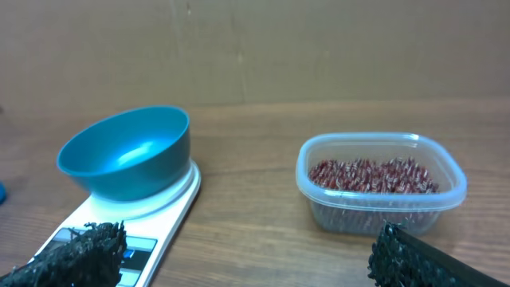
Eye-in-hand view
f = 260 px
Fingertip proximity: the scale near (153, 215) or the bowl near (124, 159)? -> The scale
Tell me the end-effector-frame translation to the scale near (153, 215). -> Left: 125 mm, down: 145 mm, forward: 180 mm
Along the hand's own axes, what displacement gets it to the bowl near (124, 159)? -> Left: 201 mm, down: 119 mm, forward: 280 mm
